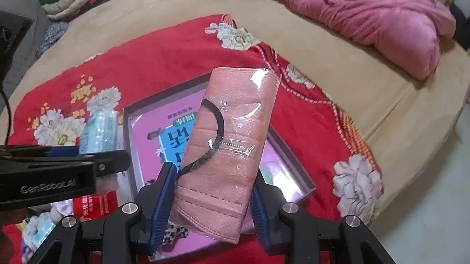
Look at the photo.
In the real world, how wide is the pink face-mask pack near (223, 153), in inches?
1.5in or so.
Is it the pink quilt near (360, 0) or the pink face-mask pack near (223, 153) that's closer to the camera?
The pink face-mask pack, it seems.
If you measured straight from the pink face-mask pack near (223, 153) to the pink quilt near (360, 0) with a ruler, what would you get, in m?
~0.644m
